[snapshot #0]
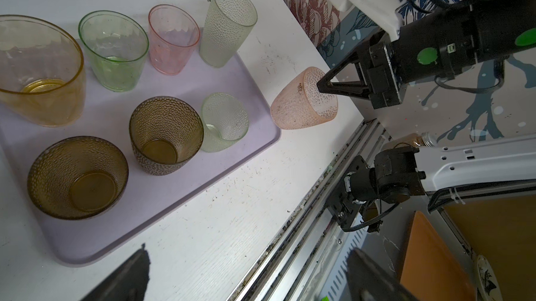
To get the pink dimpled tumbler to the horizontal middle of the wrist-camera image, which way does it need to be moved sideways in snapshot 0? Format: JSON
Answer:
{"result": "right"}
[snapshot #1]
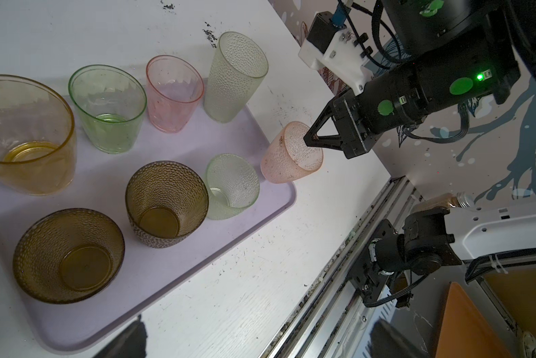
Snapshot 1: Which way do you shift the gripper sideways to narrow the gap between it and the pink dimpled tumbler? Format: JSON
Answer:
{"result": "left"}
